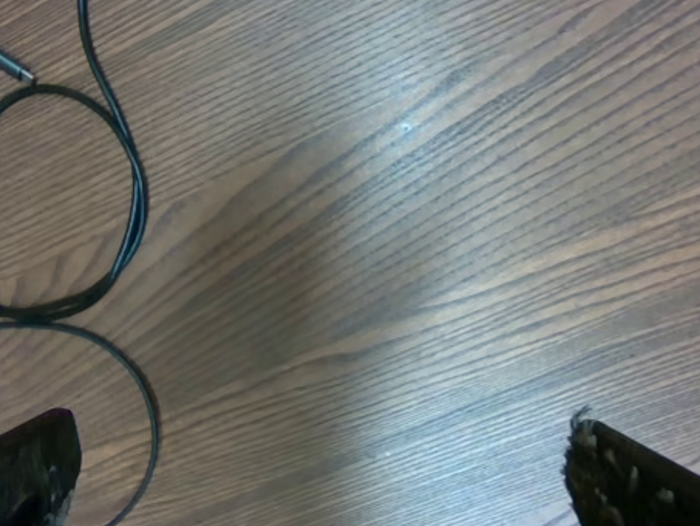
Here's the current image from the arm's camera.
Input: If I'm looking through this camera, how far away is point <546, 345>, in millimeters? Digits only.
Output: 317
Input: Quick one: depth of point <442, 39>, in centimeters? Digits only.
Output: 28.4
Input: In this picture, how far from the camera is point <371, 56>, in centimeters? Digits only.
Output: 28.6
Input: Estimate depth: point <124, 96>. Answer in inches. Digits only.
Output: 11.4
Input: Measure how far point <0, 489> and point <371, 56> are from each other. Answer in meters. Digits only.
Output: 0.269
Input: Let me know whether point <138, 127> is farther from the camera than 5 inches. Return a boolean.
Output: True
